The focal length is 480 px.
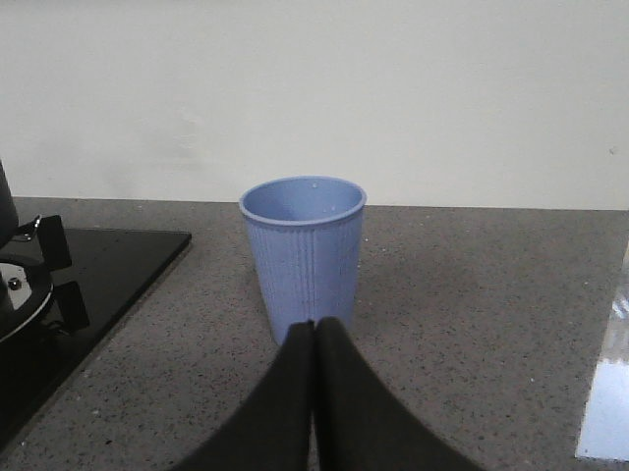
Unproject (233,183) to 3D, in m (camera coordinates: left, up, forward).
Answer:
(0.103, 0.052, 0.586)

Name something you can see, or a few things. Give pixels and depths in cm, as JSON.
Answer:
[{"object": "cup", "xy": [303, 255], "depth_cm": 28.2}]

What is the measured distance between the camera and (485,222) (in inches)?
20.14

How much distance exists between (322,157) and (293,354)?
47.6 centimetres

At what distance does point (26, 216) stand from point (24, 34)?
0.208m

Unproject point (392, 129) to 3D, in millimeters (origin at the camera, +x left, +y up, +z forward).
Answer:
(-82, 105, 527)

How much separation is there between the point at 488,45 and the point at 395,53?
0.090 metres

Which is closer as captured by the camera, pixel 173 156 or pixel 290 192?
pixel 290 192

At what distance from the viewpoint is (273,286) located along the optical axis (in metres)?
0.303

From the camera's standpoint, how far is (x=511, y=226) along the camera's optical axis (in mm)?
501

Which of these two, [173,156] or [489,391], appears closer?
[489,391]

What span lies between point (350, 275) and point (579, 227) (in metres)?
0.305

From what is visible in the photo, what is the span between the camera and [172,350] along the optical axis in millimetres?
343

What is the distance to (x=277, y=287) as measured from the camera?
30.1cm

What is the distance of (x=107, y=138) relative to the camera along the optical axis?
0.586 m

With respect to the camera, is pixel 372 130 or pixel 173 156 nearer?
pixel 372 130

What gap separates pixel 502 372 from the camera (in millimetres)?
310

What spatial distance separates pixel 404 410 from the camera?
0.227 ft
